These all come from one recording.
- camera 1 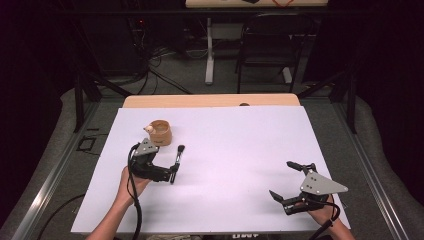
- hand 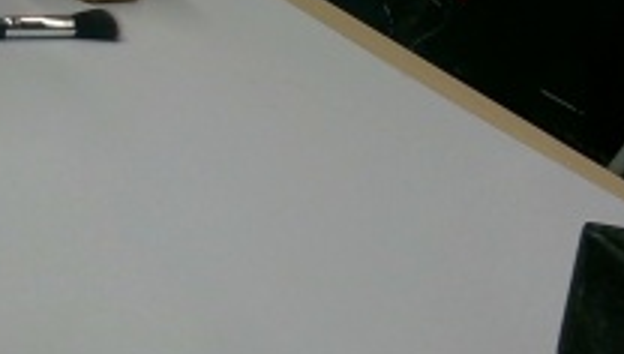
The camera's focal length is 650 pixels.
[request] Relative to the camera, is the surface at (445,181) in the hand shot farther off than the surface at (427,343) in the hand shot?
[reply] yes
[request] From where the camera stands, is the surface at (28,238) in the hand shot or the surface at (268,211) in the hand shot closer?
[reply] the surface at (28,238) in the hand shot
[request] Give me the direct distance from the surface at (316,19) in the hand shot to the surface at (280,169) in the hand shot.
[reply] around 27.1cm
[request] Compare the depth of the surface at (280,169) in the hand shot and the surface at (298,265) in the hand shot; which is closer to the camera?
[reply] the surface at (298,265) in the hand shot
